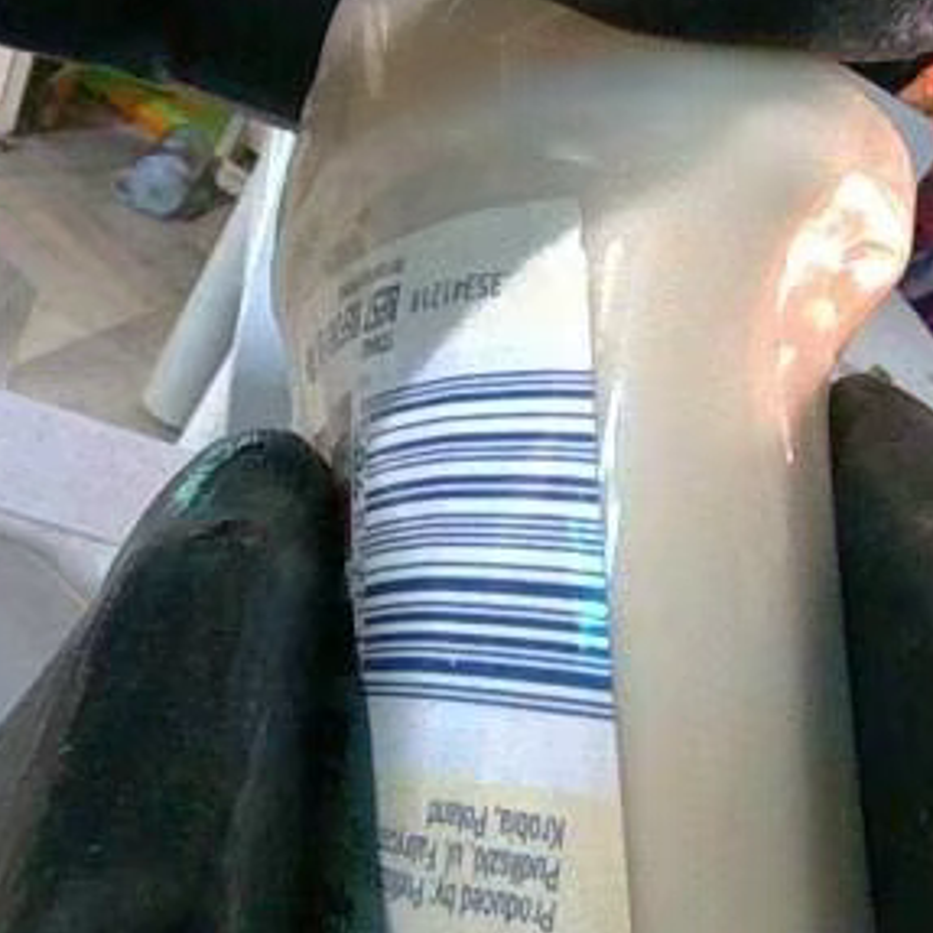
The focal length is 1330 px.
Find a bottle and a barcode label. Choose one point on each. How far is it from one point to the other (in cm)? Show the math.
Bottle: at (586, 255), depth ≈ 7.5 cm
Barcode label: at (479, 495), depth ≈ 7.3 cm
Gap in the image plane ≈ 1.5 cm
Depth gap = 7.5 − 7.3 = 0.2 cm
Straight-line distance = √(gap in the image plane² + depth gap²) = √(1.5² + 0.2²) = 1.5 cm
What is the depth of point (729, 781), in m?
0.067
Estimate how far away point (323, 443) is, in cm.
8.3
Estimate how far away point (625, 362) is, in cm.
7.3
